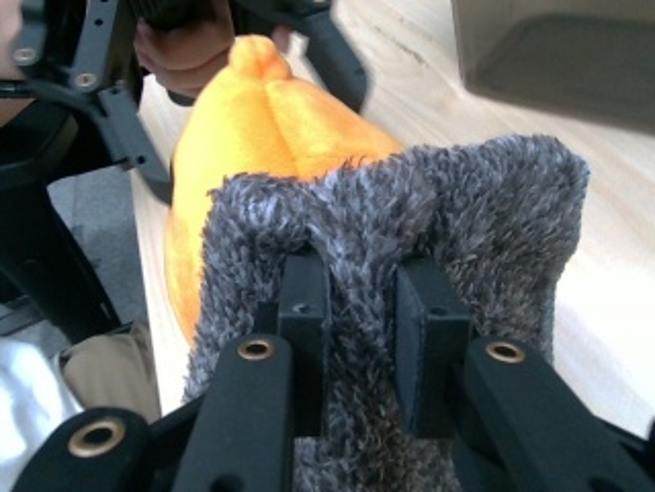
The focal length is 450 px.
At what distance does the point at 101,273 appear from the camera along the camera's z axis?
130.4 centimetres

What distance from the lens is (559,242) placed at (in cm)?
10.6

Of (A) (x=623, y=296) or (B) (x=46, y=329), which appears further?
(B) (x=46, y=329)

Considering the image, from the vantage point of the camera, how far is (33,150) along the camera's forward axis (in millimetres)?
330

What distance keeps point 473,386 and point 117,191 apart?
1.670 meters

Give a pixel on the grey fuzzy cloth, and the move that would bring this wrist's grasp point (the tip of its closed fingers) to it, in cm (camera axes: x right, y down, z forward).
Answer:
[389,267], offset (0.8, -0.4, -2.5)

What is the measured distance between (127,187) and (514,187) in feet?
5.358

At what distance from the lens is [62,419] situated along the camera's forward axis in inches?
11.49

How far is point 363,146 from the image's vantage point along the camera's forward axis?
124 millimetres

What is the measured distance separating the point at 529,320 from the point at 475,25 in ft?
0.895

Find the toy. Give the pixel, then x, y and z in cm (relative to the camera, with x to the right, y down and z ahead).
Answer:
[256,132], at (-1.9, -3.1, 12.0)

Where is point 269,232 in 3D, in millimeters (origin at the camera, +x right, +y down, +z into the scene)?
(-12, -3, 89)

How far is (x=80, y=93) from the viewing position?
0.469 ft

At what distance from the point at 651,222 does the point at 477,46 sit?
175 millimetres

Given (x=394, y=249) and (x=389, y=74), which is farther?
(x=389, y=74)

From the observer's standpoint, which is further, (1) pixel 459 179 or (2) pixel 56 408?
(2) pixel 56 408

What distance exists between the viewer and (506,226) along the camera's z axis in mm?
100

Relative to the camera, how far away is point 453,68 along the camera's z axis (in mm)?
355

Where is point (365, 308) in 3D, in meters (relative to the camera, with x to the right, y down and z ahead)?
(0.007, 0.012, 0.088)
